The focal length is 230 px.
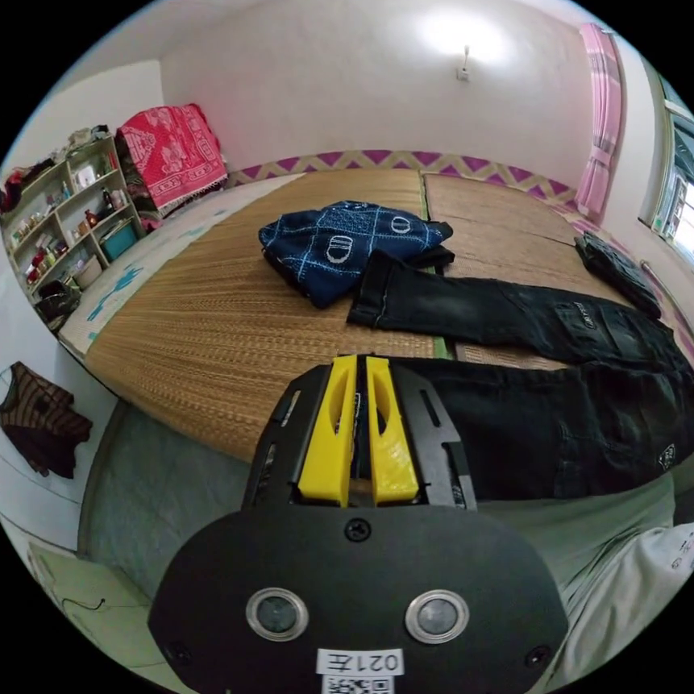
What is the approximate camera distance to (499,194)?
1.172 m

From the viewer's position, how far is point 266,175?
6.435 feet

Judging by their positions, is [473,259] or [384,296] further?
[473,259]

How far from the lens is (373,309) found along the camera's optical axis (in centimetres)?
39.5

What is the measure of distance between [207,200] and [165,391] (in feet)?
8.087

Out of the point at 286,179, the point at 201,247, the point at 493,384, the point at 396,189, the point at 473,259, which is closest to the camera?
the point at 493,384

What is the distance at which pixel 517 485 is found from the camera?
0.198 m

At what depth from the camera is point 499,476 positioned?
0.691ft

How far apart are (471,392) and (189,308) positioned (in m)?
0.646

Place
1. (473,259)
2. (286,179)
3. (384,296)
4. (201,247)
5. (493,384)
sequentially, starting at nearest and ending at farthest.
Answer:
(493,384) → (384,296) → (473,259) → (201,247) → (286,179)

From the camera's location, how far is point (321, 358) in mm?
347

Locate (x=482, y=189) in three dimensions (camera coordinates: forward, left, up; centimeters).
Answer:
(124.7, -96.9, 118.9)

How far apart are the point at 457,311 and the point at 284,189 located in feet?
5.398

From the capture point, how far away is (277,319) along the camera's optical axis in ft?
1.397

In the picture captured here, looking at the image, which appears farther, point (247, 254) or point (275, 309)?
point (247, 254)

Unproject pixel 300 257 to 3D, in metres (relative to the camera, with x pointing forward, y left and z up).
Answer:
(0.420, 0.093, 0.174)

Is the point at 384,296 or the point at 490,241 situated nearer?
the point at 384,296

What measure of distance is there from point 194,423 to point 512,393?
0.494 meters

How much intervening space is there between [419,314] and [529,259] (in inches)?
20.80

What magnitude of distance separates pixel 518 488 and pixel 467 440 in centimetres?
9.9

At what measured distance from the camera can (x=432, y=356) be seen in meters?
0.330

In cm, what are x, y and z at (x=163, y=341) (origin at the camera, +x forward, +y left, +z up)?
(43.9, 43.6, 1.7)

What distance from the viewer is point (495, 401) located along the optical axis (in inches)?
10.55
